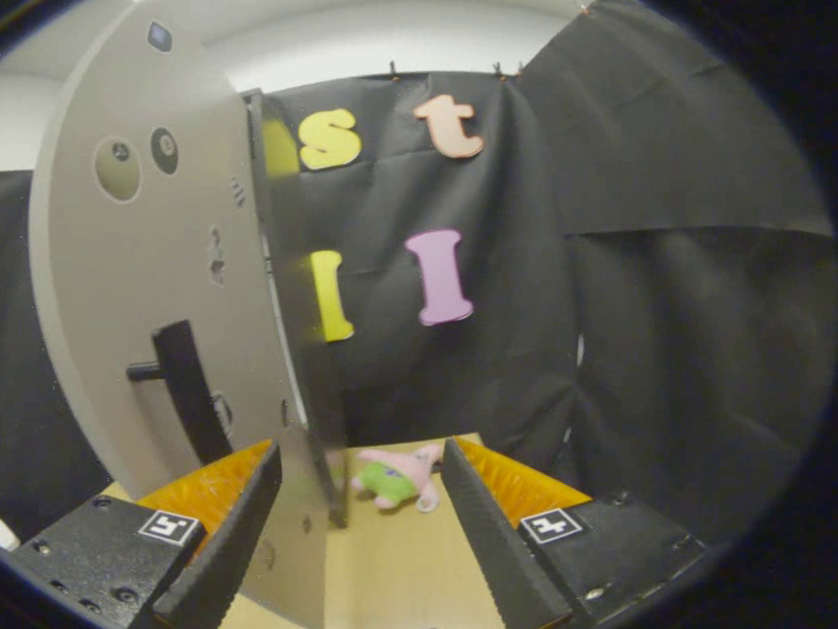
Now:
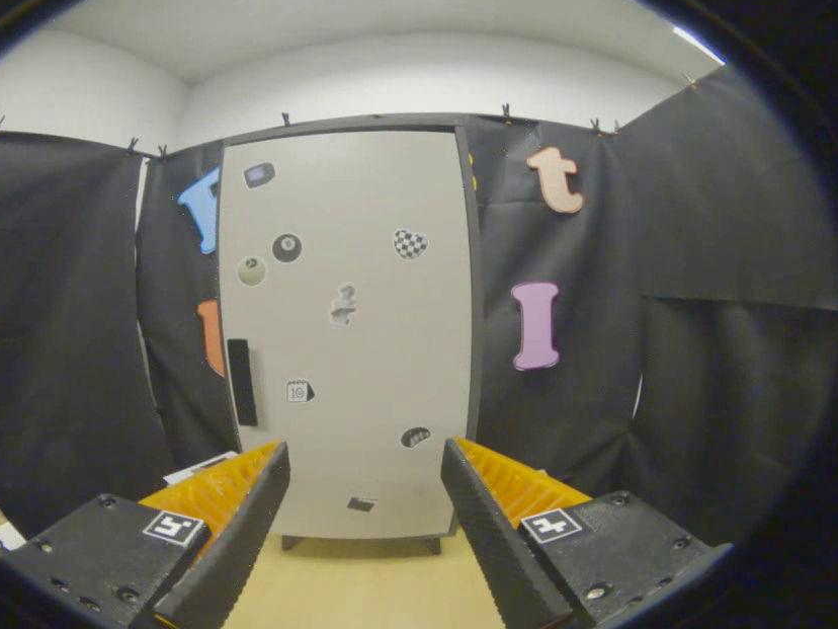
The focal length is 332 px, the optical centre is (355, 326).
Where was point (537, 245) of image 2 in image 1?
[434, 194]
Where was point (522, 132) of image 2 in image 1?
[412, 85]
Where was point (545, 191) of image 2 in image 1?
[435, 139]
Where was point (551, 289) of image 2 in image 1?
[451, 236]
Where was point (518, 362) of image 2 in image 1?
[425, 316]
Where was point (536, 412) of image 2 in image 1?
[460, 370]
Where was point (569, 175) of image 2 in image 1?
[464, 120]
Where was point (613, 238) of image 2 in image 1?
[524, 178]
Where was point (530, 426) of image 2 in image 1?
[457, 385]
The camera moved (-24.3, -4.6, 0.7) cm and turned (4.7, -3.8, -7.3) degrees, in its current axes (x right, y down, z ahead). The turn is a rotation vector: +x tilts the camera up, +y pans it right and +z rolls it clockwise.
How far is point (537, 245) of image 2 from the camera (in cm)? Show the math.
Same point in image 1: (434, 194)
Lens distortion: too large to triangulate
Estimated depth: about 94.4 cm
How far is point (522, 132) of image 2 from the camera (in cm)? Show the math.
Same point in image 1: (412, 85)
Lens distortion: too large to triangulate
Estimated depth: about 90.2 cm
